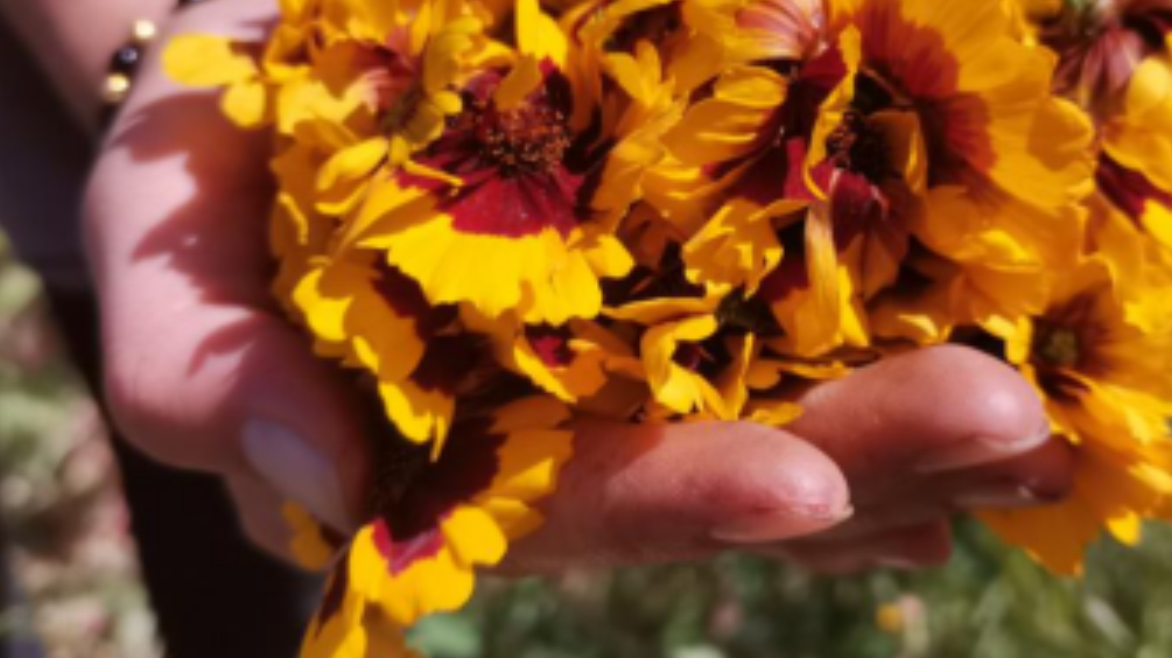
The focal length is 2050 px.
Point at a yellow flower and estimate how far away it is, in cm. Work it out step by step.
Pixel: (526, 183)
Opposite edges: (421, 288), (652, 50)
Apparent span = sqrt((652 - 421)^2 + (288 - 50)^2) = 332 px
Actual span ≈ 4.3 cm
Depth = focal length * actual span / apparent span = 2050 * 4.3 / 332 = 26.6 cm
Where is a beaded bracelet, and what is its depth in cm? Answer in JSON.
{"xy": [148, 29], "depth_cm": 35.3}
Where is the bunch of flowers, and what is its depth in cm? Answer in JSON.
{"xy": [778, 134], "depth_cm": 26.7}
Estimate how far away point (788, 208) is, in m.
0.26
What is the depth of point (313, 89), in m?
0.28
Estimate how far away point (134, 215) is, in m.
0.33
